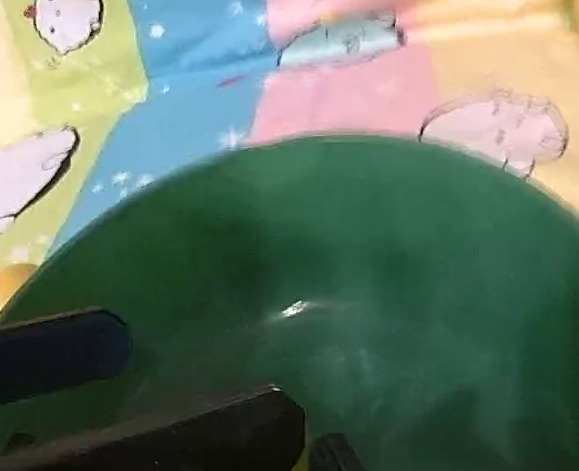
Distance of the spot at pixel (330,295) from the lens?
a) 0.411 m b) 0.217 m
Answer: b)
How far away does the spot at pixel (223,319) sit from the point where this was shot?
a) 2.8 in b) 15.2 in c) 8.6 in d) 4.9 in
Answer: c)
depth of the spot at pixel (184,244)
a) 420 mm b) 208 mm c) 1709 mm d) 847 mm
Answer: b)
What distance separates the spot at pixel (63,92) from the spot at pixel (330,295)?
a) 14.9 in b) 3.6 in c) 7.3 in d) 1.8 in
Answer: a)
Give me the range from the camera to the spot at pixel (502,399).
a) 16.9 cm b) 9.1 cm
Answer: a)
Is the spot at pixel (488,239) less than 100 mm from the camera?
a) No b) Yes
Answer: a)
